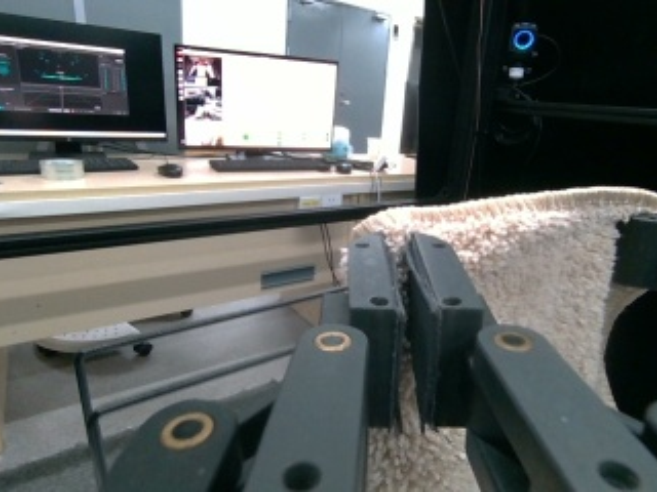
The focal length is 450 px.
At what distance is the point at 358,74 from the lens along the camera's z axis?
167.62 inches

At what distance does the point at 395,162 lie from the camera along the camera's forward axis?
191.6cm

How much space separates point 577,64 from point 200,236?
1.138 meters

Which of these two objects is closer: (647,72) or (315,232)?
(647,72)

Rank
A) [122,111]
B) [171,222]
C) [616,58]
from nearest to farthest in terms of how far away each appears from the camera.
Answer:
[171,222]
[616,58]
[122,111]

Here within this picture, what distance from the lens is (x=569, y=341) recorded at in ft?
0.454

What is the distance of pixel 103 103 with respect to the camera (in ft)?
4.899

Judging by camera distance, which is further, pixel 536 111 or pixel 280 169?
pixel 280 169

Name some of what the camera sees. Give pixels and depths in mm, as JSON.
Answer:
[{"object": "wooden desk", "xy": [122, 193], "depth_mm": 1217}]

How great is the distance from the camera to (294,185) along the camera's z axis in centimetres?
148.1

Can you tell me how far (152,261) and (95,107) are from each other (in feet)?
1.852

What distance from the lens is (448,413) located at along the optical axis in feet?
0.265

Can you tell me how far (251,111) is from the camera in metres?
1.671

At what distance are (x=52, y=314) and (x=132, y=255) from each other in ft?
0.843

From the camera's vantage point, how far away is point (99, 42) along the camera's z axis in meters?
1.439

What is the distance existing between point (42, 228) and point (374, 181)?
1038 mm

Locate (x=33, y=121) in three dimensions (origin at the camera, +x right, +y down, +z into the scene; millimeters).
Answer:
(-908, -384, 1417)

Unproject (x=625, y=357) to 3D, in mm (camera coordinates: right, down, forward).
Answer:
(849, 320, 1222)
